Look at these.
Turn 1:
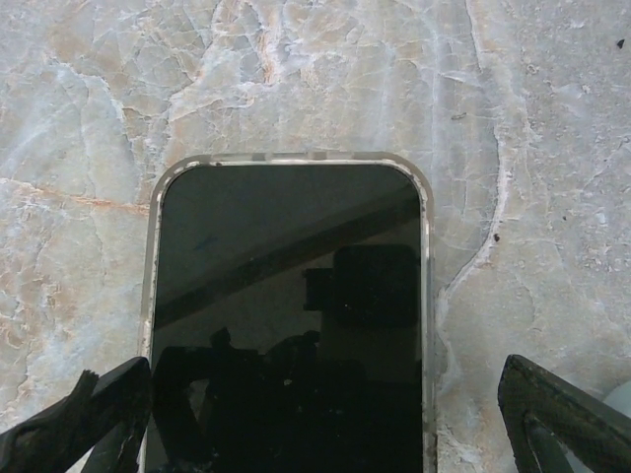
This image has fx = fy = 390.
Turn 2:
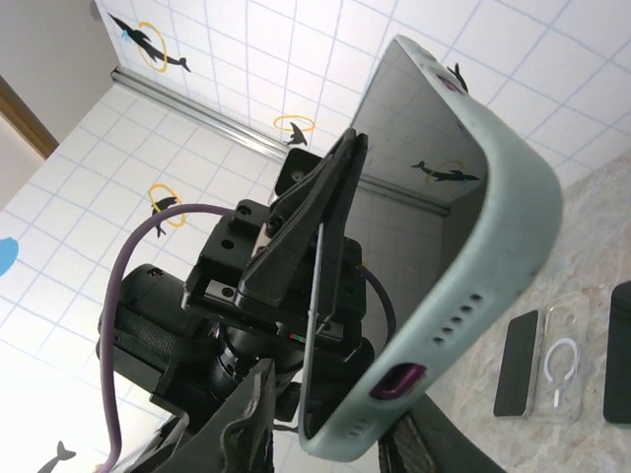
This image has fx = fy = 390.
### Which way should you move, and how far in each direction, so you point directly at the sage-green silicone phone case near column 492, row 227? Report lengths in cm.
Right 1.9 centimetres, then up 5.3 centimetres.

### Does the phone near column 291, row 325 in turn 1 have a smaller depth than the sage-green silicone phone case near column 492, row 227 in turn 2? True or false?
False.

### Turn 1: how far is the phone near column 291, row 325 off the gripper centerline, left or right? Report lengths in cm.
Left 1.0 centimetres.

